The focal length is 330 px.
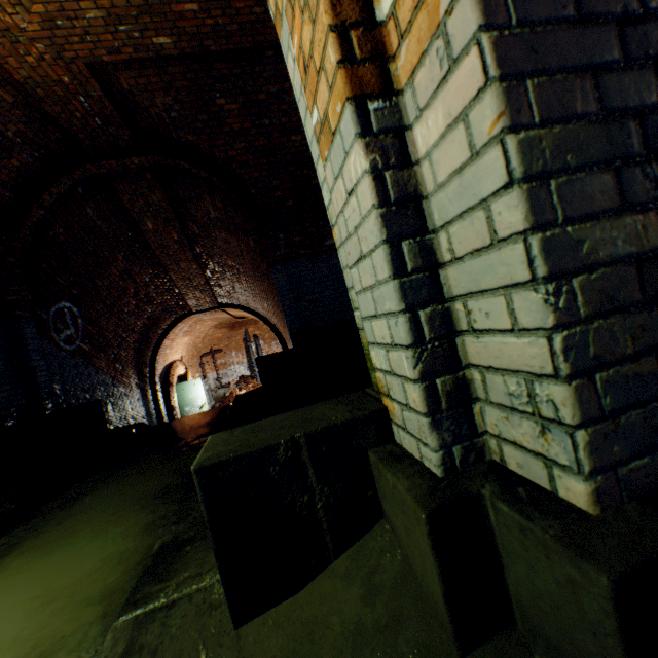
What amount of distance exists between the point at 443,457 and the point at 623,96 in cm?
87

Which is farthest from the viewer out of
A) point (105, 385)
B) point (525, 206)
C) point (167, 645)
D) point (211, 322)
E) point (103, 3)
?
point (211, 322)

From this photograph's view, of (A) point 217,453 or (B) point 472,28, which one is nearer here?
(B) point 472,28

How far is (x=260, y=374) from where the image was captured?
5977 mm

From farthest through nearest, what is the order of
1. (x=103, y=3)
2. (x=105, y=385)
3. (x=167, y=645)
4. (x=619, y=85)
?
(x=105, y=385) → (x=103, y=3) → (x=167, y=645) → (x=619, y=85)

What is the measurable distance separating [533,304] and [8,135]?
6761 millimetres

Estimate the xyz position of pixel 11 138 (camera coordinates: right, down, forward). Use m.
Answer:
(-4.46, -2.68, 4.62)

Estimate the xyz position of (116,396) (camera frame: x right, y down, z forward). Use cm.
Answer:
(-528, 168, 819)

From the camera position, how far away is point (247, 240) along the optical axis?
7645 millimetres

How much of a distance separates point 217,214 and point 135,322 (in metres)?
4.15

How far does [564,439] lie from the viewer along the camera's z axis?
0.64m

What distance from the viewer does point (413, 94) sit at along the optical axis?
0.83 m

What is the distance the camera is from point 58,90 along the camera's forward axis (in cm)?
419

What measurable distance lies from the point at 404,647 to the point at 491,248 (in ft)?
3.21

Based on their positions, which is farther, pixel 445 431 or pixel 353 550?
pixel 353 550

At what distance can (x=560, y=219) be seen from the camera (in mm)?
616

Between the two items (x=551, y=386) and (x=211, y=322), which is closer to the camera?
(x=551, y=386)

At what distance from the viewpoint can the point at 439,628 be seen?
32.1 inches

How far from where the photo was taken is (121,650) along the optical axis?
3.75 feet

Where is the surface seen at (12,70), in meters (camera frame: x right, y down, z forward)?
(-3.64, -2.97, 3.79)

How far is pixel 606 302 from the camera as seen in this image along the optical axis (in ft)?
2.07

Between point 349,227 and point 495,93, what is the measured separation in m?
0.55

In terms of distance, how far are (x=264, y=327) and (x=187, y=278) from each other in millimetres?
11148
